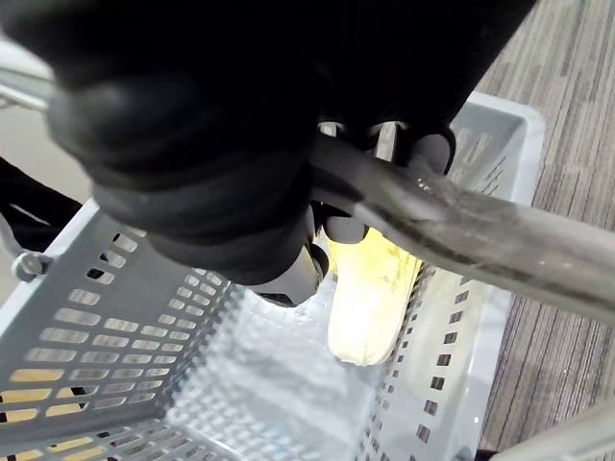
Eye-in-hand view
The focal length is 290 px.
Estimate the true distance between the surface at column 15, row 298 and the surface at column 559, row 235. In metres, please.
0.256 m
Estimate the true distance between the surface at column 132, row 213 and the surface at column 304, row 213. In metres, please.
0.038 m
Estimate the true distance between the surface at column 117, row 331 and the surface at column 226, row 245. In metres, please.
0.236 m
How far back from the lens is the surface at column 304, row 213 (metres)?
0.074 m
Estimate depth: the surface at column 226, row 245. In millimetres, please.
68 mm
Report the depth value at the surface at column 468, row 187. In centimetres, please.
24.9 cm
